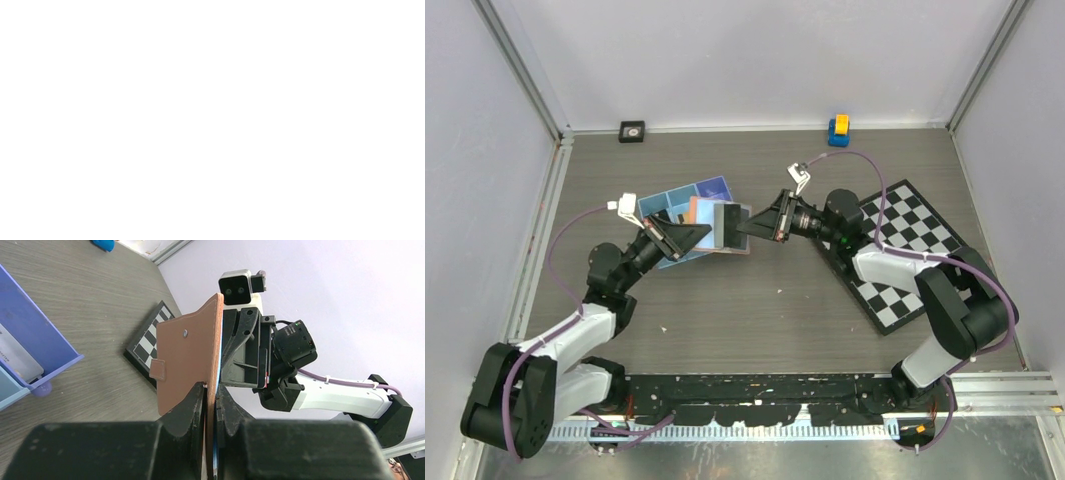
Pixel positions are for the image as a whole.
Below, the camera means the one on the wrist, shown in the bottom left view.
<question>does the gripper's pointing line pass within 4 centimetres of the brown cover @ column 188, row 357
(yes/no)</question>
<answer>Yes</answer>
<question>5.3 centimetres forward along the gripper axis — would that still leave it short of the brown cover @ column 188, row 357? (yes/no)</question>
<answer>No</answer>
